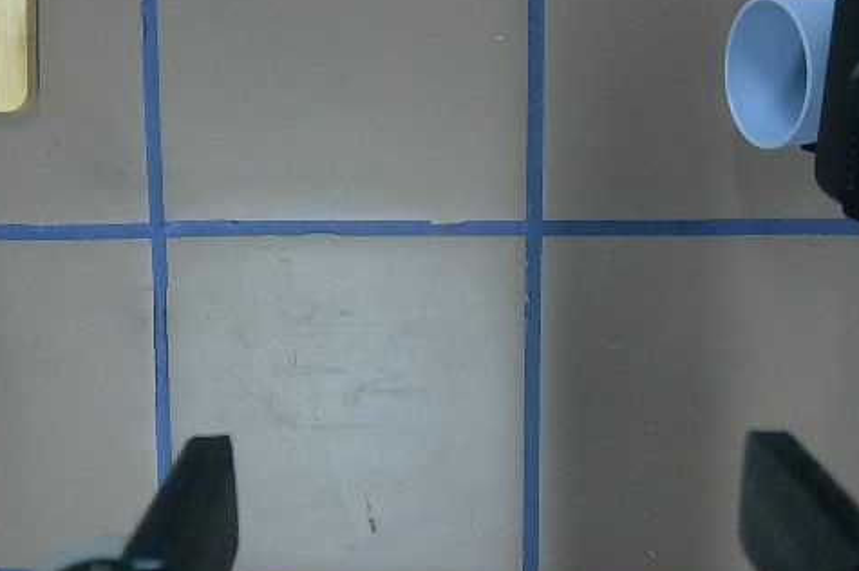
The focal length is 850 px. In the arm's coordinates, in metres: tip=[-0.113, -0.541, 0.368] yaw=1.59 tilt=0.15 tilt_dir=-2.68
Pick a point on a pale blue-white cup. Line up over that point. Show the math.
Pale blue-white cup: at (780, 35)
Going straight down, the gripper lands at: (498, 263)
Error right in the image ≈ 0.143 m
Error up in the image ≈ 0.122 m
Image right, in the arm's axes = (cos(yaw), sin(yaw)) = (cos(1.59), sin(1.59)) = (-0.019, 1.000)
Image up, in the arm's axes = (-sin(yaw), cos(yaw)) = (-1.000, -0.019)
Move = error right × image right + error up × image up = 0.143 × (-0.019, 1.000) + 0.122 × (-1.000, -0.019) = (-0.125, 0.141) m
New position = tip + move = (-0.113, -0.541) + (-0.125, 0.141) = (-0.238, -0.400) m
Distance to move = √((-0.125)² + 0.141²) = 0.188 m
Already lined up (within 0.02 m)? 0.188 ≥ 0.02, so no
